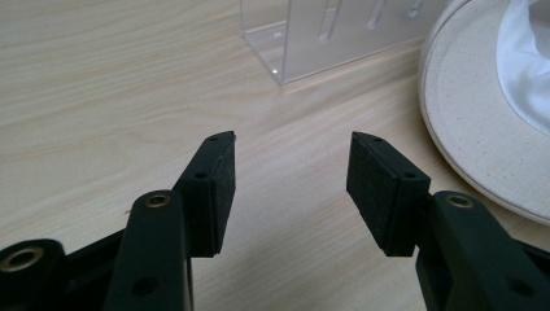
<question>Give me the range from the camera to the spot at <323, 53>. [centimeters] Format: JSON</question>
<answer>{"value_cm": 19.0}</answer>
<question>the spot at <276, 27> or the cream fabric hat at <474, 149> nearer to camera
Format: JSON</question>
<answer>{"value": "cream fabric hat at <474, 149>"}</answer>
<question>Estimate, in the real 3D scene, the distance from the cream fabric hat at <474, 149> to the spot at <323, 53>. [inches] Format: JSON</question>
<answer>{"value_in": 4.2}</answer>
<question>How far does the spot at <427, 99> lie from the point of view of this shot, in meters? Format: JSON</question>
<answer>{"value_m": 0.164}</answer>
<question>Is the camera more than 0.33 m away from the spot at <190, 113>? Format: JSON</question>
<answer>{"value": false}</answer>
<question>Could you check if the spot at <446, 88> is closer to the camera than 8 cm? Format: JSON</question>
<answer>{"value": false}</answer>
